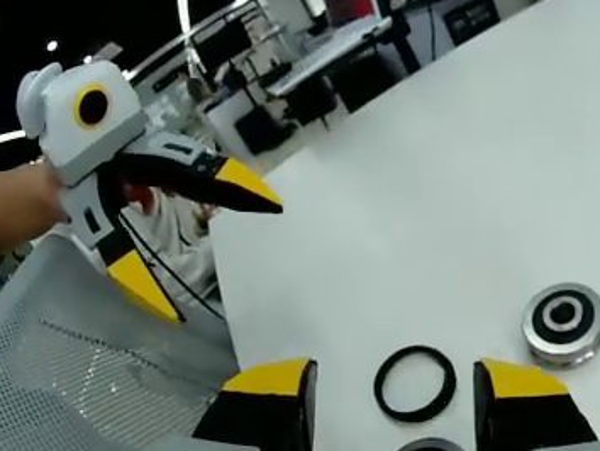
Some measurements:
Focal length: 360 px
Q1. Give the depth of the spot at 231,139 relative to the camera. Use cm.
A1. 351.5 cm

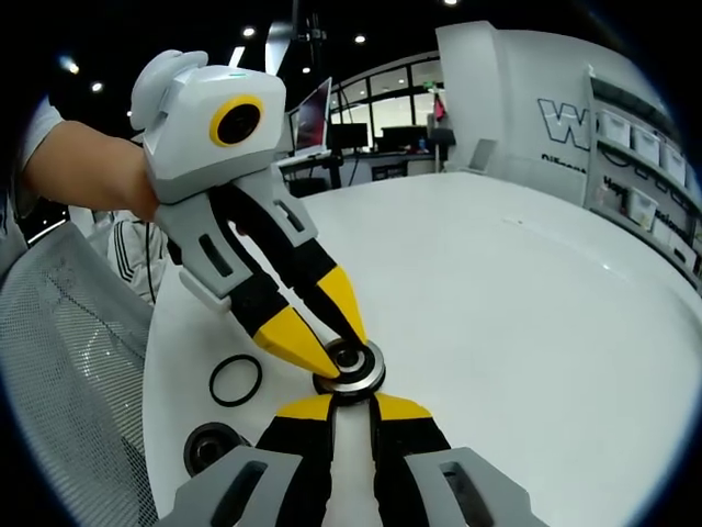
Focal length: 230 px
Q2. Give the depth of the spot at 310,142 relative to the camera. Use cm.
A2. 63.0 cm

